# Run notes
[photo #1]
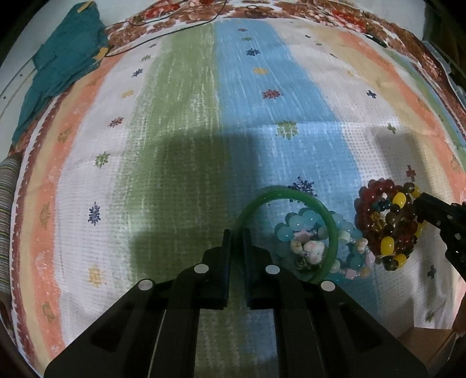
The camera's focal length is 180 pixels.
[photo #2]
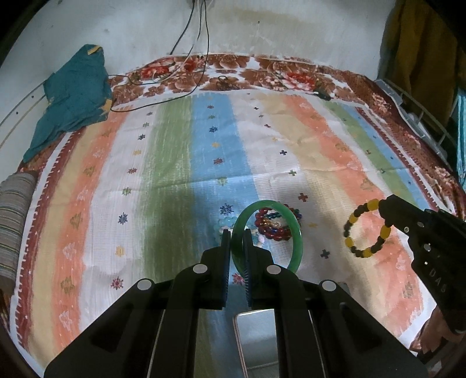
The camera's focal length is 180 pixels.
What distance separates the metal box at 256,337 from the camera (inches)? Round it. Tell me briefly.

About 7 inches.

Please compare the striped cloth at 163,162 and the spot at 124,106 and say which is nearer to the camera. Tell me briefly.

The striped cloth at 163,162, by the look of it.

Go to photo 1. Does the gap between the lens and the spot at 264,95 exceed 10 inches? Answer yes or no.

no

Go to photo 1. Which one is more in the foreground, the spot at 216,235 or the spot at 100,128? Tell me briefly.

The spot at 216,235 is nearer.

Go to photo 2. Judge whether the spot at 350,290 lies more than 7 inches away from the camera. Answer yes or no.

yes

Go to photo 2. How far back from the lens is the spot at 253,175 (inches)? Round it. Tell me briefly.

Its depth is about 13 inches.

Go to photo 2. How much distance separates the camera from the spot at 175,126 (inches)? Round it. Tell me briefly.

About 17 inches from the camera.

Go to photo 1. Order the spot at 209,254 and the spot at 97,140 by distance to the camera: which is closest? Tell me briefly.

The closer one is the spot at 209,254.

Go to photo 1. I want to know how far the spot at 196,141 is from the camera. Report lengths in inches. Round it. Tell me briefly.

It's 6 inches away.

